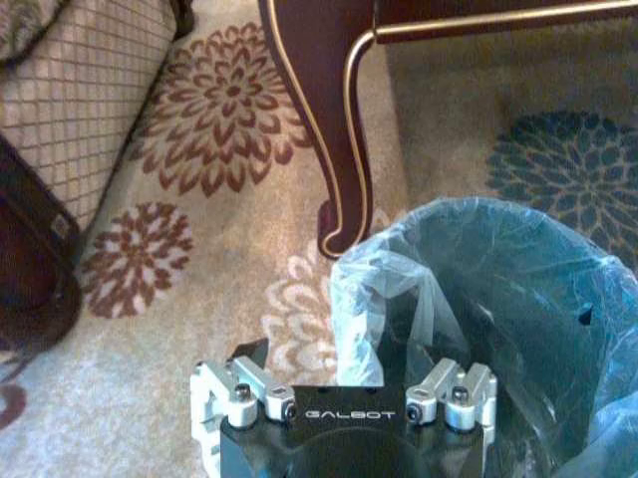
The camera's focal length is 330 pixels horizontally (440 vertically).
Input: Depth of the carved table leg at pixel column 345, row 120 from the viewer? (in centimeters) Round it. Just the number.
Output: 41
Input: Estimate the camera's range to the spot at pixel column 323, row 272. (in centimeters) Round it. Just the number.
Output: 58
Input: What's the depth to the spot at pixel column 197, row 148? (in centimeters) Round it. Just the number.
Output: 78
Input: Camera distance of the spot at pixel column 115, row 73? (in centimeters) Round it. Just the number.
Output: 70
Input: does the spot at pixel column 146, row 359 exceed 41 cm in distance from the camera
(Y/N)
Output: Y
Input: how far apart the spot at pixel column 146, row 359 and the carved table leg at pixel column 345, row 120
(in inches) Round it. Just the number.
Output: 17
